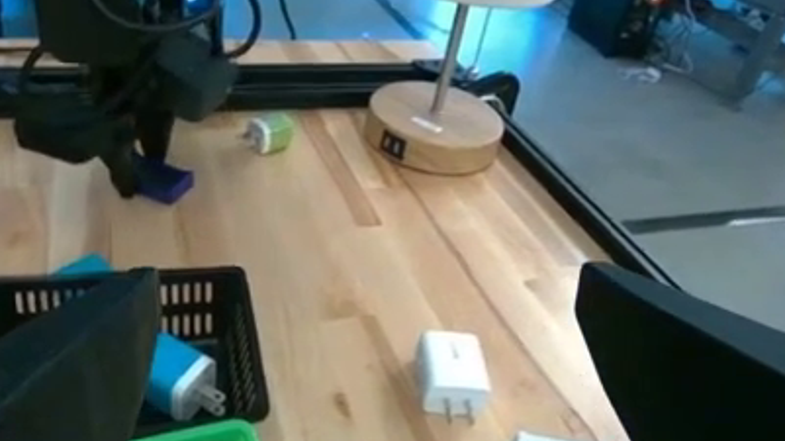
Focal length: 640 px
The horizontal offset in the image from the tool tip to the clock at [167, 183] is 14.2 centimeters left.
Along where the gripper points, the separation between its tips and the clock at [167, 183] is 40.3 centimeters.
